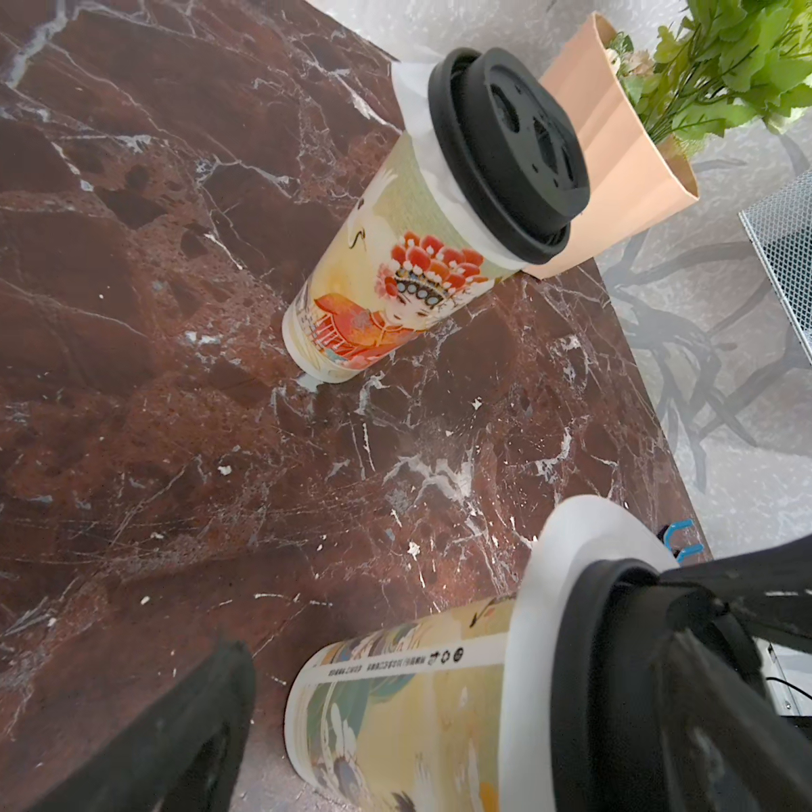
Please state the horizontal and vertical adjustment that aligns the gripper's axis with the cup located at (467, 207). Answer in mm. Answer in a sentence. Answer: To line the gripper up with the cup located at (467, 207) in its own frame, it should move 6 mm to the right and 72 mm up.
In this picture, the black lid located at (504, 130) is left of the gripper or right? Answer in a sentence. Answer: From the hand's current position, the black lid located at (504, 130) is to the right.
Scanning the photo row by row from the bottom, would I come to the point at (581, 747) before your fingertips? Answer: Yes.
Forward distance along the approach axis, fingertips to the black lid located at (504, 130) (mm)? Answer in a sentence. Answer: Measured along the approach axis, the fingertips are short of the black lid located at (504, 130) by 132 mm.
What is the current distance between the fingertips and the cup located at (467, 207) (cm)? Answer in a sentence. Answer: The distance separating the cup located at (467, 207) from the fingertips is 15 cm.
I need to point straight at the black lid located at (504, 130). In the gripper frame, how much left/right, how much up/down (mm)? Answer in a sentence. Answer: The sideways and vertical offset from the gripper's axis to the black lid located at (504, 130) is 19 mm to the right and 96 mm up.
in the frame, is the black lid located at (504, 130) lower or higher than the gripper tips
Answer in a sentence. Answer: In the frame, the black lid located at (504, 130) appears higher than the gripper tips.
